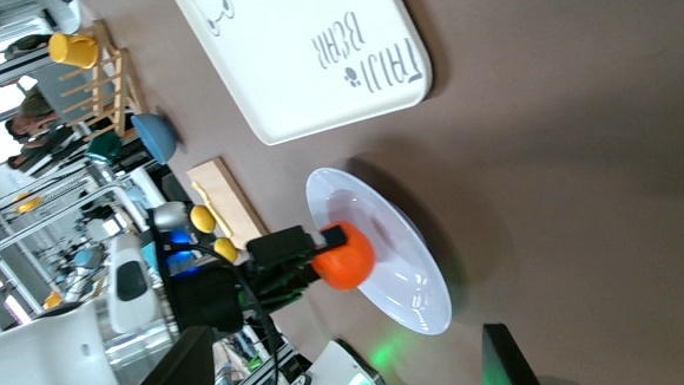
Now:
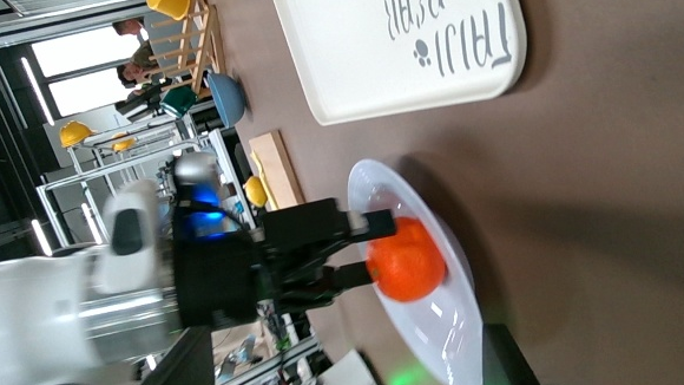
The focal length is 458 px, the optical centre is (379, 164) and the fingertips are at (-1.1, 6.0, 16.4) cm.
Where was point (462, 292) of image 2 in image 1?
[421, 254]
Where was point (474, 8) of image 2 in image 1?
[388, 42]
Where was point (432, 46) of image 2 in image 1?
[359, 71]
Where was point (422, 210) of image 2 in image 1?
[377, 199]
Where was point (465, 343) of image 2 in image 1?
[431, 296]
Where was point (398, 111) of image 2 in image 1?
[339, 125]
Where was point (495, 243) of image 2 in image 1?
[439, 212]
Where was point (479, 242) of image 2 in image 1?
[425, 214]
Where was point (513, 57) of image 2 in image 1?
[423, 74]
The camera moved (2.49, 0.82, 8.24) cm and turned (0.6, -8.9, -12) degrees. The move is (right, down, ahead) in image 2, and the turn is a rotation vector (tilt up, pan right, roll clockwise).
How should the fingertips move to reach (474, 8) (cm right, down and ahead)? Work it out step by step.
Same point in image 1: (388, 42)
Lens distortion: small
With the camera's turn undone = (388, 42) rotated by (-0.6, 8.9, 12) degrees = (485, 57)
Disparity in y = 57 - 8 = 49 px
Pixels from centre = 57 - 164 = -107 px
Depth = (focal length * move down - pixels from centre * move ahead) / disparity = (458 * 0.82 - (-107) * 8.24) / 49 = (375.56 - (-881.68)) / 49 = 1257.24 / 49 = 25.7 cm
Right of the camera = (x - centre x) * depth / focal length = (474 - 379) * 25.7 / 458 = 5.3 cm
Down from the camera = (y - centre y) * depth / focal length = (8 - 164) * 25.7 / 458 = -8.8 cm
Offset = (right, down, depth) - fingertips = (5.3, -8.8, 25.7) - (-1.1, 6.0, 16.4) = (6.4, -14.8, 9.3) cm
Between the fingers? no
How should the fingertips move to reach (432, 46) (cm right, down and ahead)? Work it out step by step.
Same point in image 1: (359, 71)
Lens distortion: small
With the camera's turn undone = (359, 71) rotated by (-0.6, 8.9, 12) degrees = (449, 81)
Disparity in y = 81 - 46 = 35 px
Pixels from centre = 81 - 164 = -83 px
Depth = (focal length * move down - pixels from centre * move ahead) / disparity = (458 * 0.82 - (-83) * 8.24) / 35 = (375.56 - (-683.92)) / 35 = 1059.48 / 35 = 30.3 cm
Right of the camera = (x - centre x) * depth / focal length = (432 - 379) * 30.3 / 458 = 3.5 cm
Down from the camera = (y - centre y) * depth / focal length = (46 - 164) * 30.3 / 458 = -7.8 cm
Offset = (right, down, depth) - fingertips = (3.5, -7.8, 30.3) - (-1.1, 6.0, 16.4) = (4.6, -13.8, 13.9) cm
Between the fingers? no
